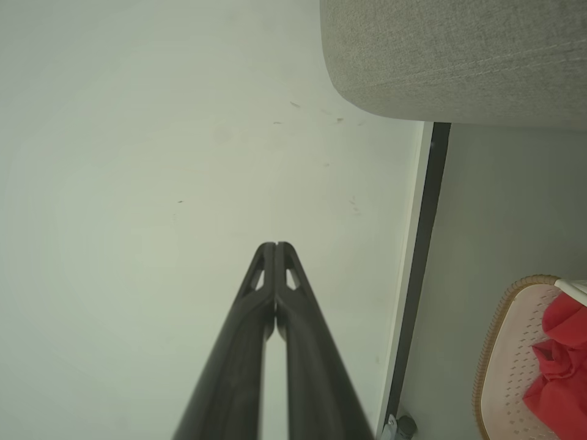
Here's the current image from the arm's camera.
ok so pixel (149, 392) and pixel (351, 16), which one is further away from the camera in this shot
pixel (149, 392)

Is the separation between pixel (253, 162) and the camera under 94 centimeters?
yes

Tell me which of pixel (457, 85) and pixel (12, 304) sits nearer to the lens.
pixel (457, 85)

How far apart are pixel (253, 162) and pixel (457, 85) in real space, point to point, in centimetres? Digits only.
44.7

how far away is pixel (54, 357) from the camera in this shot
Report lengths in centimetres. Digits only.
69.3

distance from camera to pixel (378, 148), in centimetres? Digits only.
64.9

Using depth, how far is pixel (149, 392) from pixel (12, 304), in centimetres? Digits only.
42.0

